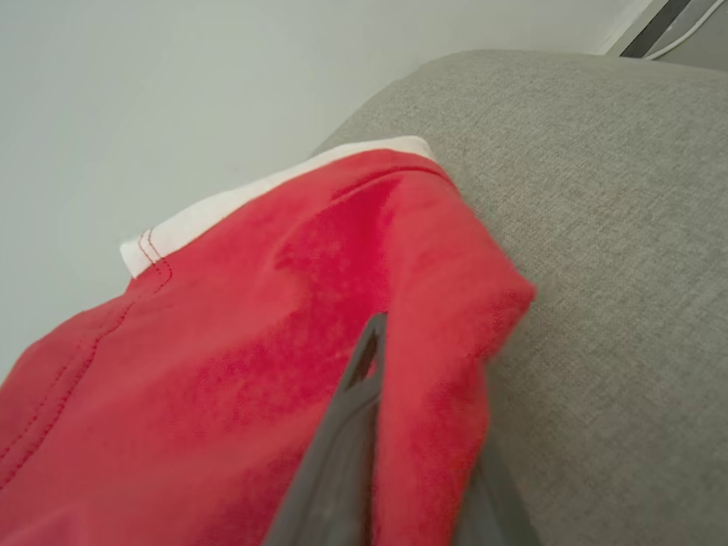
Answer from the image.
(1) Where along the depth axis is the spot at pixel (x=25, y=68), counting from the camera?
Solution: Its depth is about 318 millimetres.
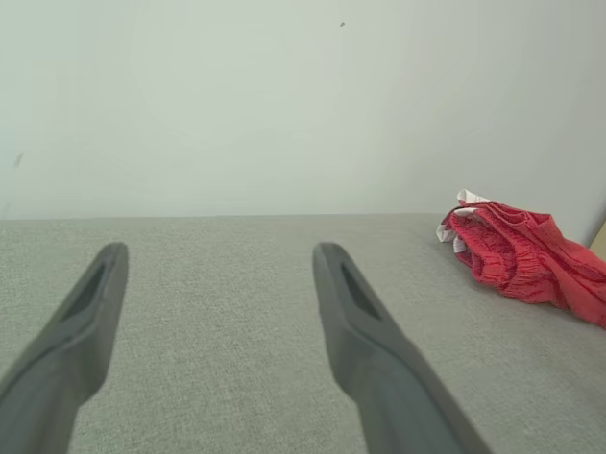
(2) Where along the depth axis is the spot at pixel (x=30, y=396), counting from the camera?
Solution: Its depth is about 60 millimetres.
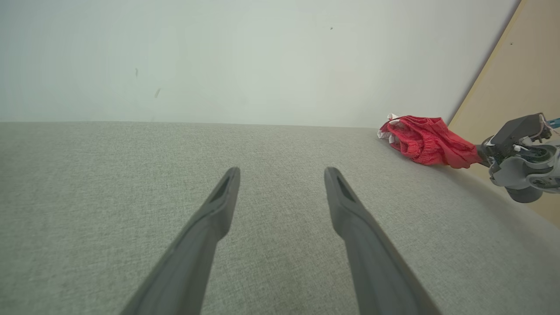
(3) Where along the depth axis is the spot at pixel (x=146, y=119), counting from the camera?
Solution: Its depth is about 424 millimetres.
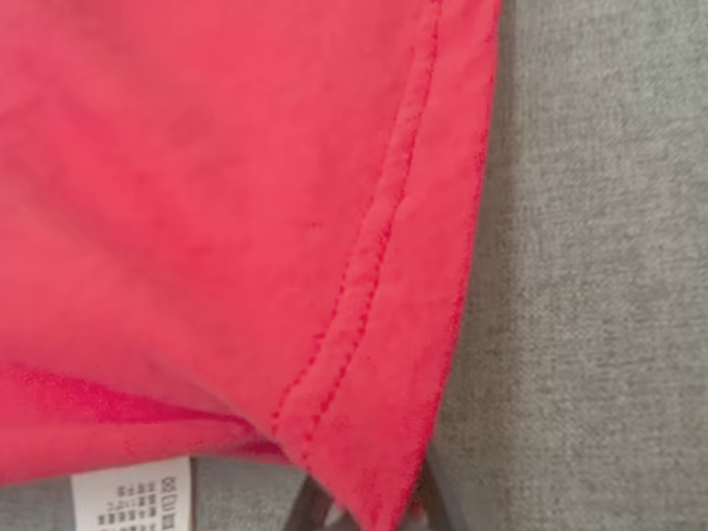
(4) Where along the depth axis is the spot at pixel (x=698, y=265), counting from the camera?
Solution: Its depth is about 111 millimetres.
